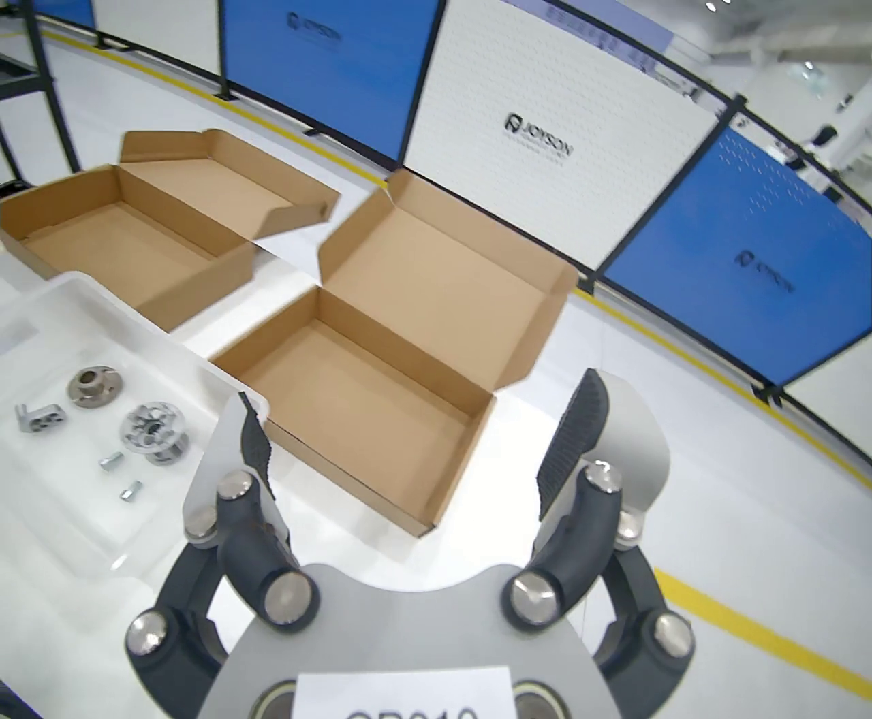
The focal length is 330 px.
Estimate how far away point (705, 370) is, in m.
1.787
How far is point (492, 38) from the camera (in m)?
1.335
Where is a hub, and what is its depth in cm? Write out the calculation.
Pixel: (154, 423)
Edge pixels: (128, 414), (187, 449)
Size in pixels = √((187 - 128)² + (449 - 414)²) = 69 px
Physical size ≈ 6.8 cm
Depth = focal length × physical size / size in pixels = 330 × 6.8 / 69 = 32.5 cm
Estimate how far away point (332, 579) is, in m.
0.060
